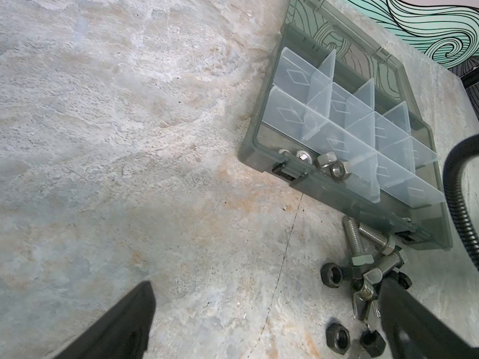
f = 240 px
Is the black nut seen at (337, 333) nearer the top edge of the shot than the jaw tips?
No

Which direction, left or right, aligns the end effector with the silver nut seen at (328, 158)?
Right

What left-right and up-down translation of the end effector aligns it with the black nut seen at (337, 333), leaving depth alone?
Right: 7.2 cm and down: 16.9 cm

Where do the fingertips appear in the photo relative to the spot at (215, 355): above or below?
Above

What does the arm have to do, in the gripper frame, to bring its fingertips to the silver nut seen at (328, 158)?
Right: 7.9 cm, down: 5.0 cm and forward: 19.9 cm

